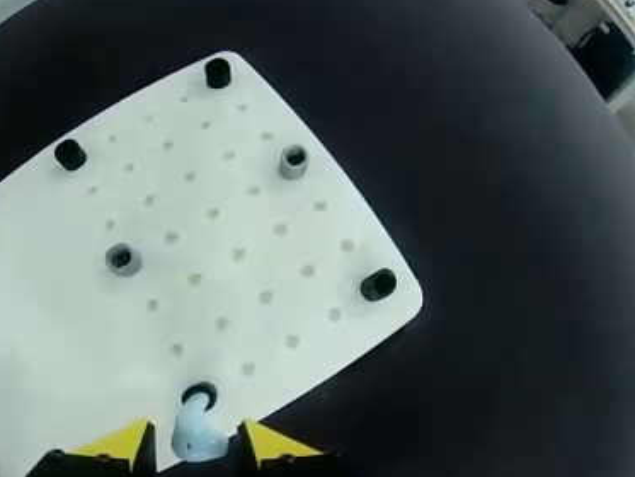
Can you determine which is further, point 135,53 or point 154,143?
point 135,53

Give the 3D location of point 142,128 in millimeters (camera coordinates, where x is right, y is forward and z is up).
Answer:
(-78, 150, 55)

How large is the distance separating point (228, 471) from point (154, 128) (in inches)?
6.10

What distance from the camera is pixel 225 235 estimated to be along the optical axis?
0.465 feet

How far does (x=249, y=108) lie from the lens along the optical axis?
0.164 meters

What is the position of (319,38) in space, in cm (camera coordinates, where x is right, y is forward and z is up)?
(1.0, 19.8, 12.2)

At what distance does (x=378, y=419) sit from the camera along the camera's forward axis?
0.448 ft

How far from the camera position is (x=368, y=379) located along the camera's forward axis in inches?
5.55

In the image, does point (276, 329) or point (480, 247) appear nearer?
point (276, 329)

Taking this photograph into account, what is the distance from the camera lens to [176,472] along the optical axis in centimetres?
11.2

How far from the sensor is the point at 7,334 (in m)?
0.107

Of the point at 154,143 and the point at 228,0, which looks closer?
the point at 154,143

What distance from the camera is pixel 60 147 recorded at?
4.96 inches

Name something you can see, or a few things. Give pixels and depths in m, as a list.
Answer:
- earbud (196, 430): 0.087 m
- white board (245, 264): 0.140 m

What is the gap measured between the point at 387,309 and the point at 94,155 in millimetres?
147

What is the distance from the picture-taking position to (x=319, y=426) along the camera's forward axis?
131 millimetres

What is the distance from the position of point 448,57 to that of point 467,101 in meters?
0.040

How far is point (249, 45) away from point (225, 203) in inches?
4.18
